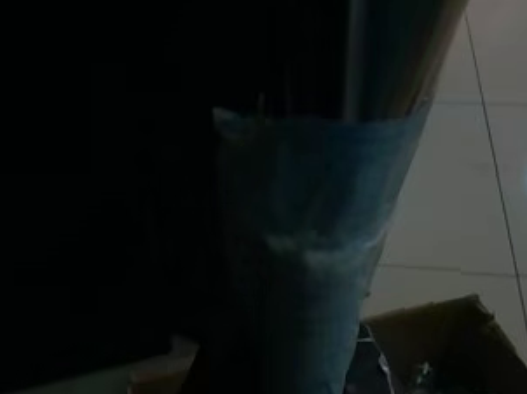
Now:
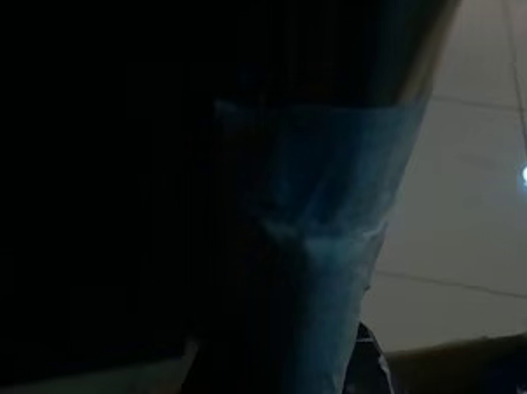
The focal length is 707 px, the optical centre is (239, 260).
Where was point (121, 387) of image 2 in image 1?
[114, 383]
